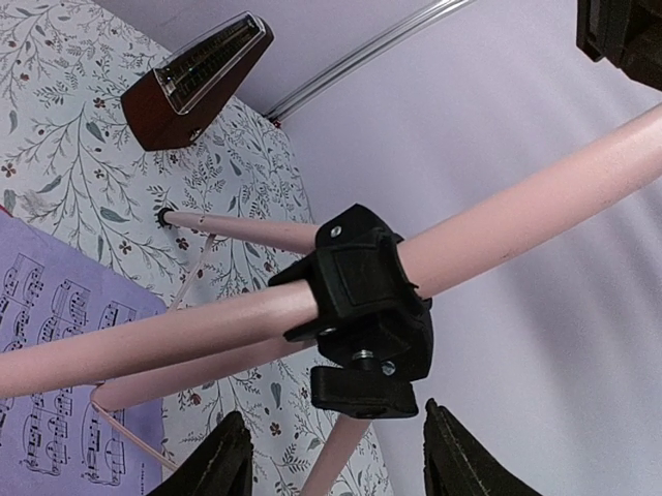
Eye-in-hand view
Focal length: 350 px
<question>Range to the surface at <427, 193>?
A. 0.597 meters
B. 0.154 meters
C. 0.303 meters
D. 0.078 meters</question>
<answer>A</answer>
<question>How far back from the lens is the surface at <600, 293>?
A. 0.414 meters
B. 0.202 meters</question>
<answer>A</answer>
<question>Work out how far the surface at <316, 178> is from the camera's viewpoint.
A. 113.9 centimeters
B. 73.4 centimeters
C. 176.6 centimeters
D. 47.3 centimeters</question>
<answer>B</answer>
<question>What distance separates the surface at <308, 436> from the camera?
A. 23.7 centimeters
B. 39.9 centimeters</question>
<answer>B</answer>
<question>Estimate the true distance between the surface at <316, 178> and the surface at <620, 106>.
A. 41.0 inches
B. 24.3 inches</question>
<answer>B</answer>
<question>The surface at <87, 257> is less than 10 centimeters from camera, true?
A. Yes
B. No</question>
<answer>B</answer>
